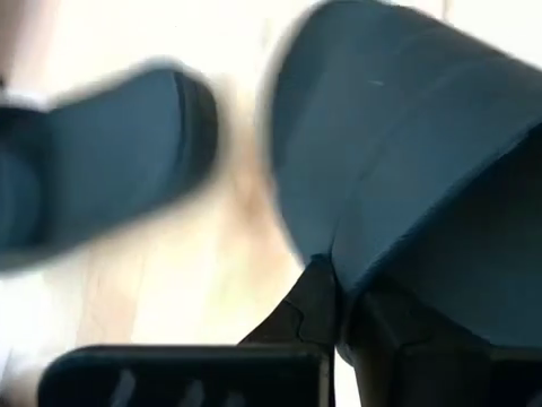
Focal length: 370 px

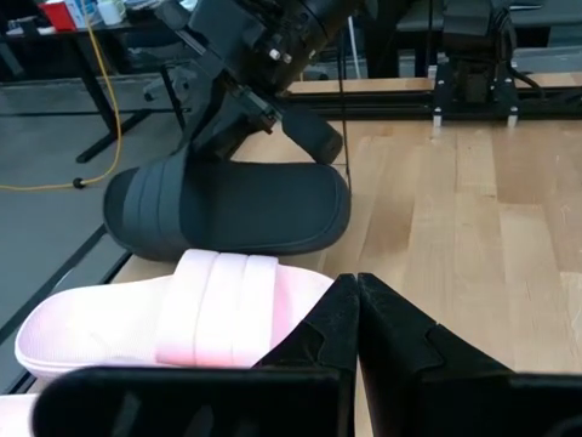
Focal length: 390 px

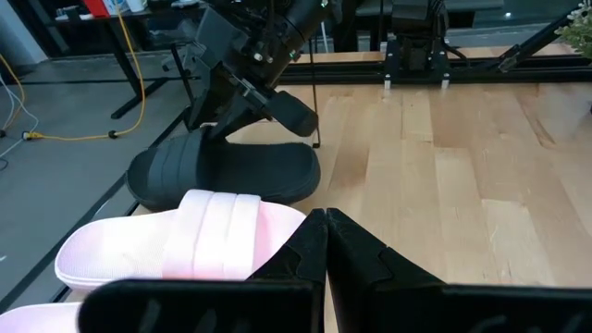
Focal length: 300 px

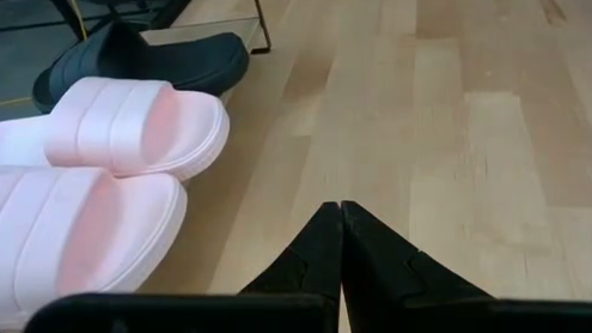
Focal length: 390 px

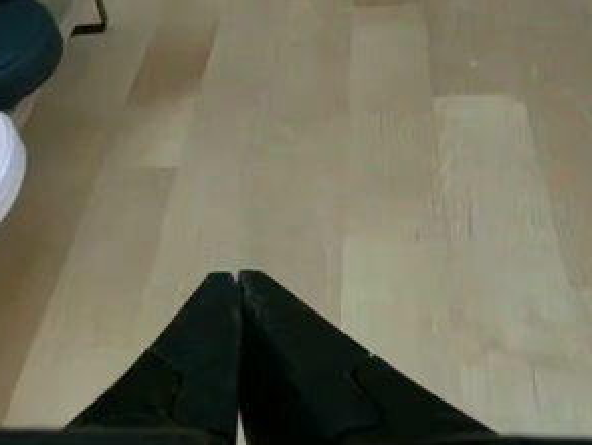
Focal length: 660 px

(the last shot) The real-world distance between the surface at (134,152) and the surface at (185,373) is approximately 33.1cm.
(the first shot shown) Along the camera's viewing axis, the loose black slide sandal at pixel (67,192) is 22.4cm out.
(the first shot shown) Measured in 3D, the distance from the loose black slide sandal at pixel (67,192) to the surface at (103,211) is 3.3cm.
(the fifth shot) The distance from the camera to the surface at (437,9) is 45.5cm.
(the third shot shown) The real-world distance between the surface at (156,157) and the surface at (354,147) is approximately 28.5cm.
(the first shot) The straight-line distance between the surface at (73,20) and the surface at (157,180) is 15.5cm.
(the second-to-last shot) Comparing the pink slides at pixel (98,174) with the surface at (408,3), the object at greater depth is the surface at (408,3).
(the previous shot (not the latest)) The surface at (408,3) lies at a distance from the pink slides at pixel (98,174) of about 43.9cm.
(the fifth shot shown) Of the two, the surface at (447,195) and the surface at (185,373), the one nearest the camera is the surface at (185,373).
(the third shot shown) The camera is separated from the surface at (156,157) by 35.2cm.
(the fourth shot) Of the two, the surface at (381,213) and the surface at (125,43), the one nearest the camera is the surface at (381,213).
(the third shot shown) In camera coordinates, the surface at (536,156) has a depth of 40.6cm.
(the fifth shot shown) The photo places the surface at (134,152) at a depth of 38.3cm.
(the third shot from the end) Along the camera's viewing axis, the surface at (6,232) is 178.1cm out.
